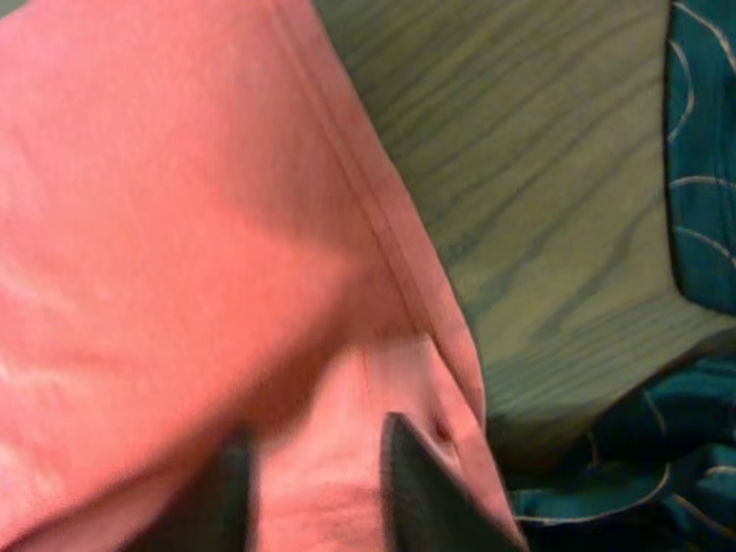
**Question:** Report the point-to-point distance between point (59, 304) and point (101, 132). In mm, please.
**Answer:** 76

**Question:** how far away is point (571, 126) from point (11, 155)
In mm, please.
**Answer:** 233

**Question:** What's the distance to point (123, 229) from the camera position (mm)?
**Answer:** 199

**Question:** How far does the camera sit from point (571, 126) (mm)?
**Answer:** 195

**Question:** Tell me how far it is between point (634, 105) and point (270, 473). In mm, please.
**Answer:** 196

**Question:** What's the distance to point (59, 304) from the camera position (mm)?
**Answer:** 199

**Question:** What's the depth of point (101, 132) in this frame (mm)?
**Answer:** 201

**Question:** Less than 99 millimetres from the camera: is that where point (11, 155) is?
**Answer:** no

